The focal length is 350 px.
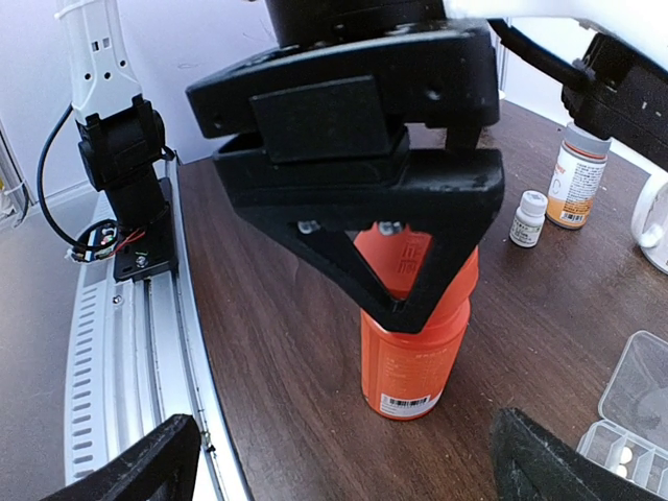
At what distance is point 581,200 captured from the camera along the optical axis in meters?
0.308

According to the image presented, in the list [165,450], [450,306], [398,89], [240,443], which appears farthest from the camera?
[240,443]

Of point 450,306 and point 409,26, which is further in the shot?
point 450,306

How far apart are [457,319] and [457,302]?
2.2 cm

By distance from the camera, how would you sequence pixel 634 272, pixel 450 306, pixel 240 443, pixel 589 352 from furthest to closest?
pixel 634 272, pixel 589 352, pixel 240 443, pixel 450 306

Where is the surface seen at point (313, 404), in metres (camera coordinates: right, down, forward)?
(-0.016, 0.100, 0.211)

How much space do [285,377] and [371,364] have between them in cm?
8.0

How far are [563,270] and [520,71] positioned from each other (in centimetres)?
60.5

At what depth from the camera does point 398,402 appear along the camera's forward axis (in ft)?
0.597

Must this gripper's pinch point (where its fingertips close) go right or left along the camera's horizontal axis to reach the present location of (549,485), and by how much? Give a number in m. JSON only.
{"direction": "right", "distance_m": 0.048}

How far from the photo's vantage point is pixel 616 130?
0.069 m

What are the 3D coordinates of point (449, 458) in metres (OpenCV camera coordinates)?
(0.065, 0.124, 0.177)

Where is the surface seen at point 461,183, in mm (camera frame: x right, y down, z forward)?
(24, -12, 65)

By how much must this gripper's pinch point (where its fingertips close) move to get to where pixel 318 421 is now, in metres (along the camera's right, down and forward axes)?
(-0.014, 0.053, 0.111)

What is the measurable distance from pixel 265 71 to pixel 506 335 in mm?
250

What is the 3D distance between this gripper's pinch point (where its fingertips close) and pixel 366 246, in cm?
6.9

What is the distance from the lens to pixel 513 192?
395 millimetres

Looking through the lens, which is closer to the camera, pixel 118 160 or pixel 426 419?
pixel 426 419

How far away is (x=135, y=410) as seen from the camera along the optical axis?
0.201 metres

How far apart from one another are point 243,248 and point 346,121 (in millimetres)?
291

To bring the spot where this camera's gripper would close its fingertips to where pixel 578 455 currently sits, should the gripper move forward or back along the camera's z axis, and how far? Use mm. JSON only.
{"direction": "back", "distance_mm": 33}

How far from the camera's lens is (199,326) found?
10.38 inches

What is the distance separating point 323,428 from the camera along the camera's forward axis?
0.198 m

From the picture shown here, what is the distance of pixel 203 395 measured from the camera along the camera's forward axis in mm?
216

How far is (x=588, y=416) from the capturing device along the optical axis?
0.180m

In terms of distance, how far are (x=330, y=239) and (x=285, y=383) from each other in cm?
15.7

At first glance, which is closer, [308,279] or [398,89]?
[398,89]
